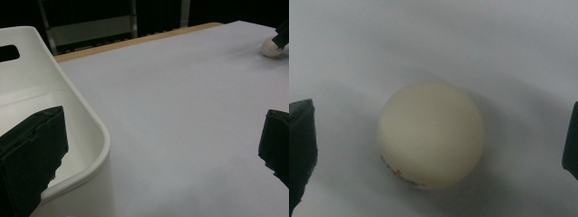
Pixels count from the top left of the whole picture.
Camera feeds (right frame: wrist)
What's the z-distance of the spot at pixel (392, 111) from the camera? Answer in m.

Depth: 0.102 metres.

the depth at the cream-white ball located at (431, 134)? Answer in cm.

It's about 9.6 centimetres away.

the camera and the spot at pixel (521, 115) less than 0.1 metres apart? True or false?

false

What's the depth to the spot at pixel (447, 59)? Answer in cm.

14.1 centimetres or so.

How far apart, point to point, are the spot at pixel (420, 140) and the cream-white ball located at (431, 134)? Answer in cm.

About 0.4 centimetres.

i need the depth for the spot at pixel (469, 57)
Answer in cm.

That's 14.1 centimetres.

